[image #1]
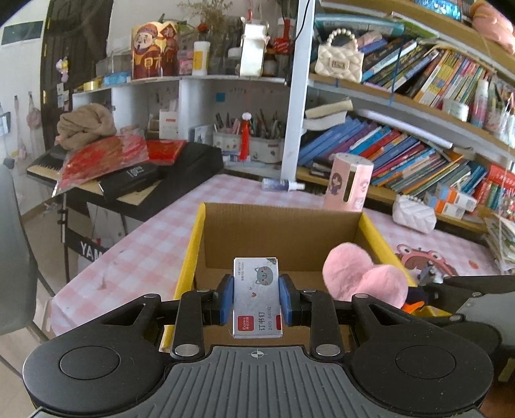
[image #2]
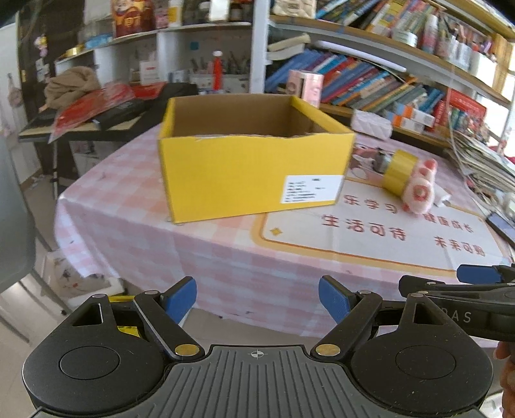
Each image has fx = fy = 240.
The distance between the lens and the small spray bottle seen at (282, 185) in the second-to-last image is 25 inches.
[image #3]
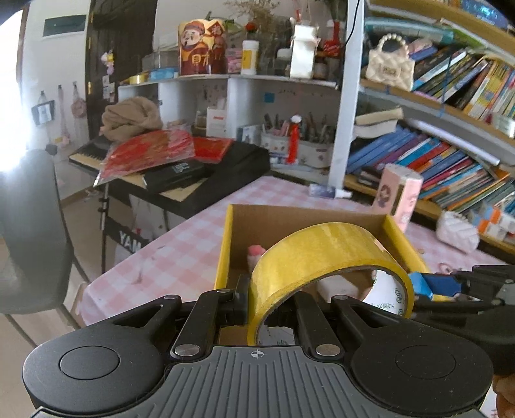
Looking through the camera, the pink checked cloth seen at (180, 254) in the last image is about 16 inches away.
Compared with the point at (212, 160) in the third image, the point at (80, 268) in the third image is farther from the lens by 11 inches.
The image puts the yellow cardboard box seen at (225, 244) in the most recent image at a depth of 10 inches.
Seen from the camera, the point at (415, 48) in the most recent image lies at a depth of 16 inches.
